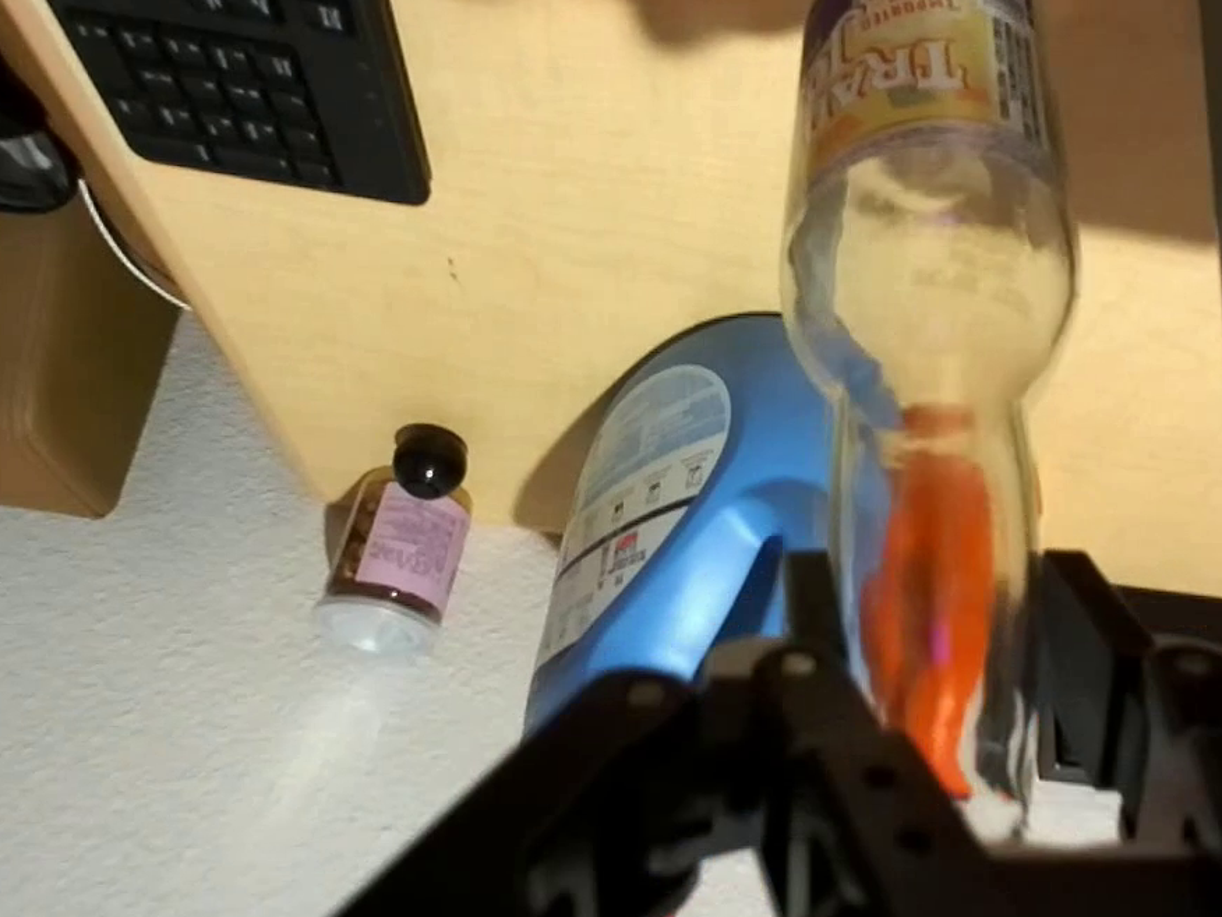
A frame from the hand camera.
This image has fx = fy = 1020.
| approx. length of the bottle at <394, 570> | 0.17 m. |
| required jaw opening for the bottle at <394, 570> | 0.08 m. |
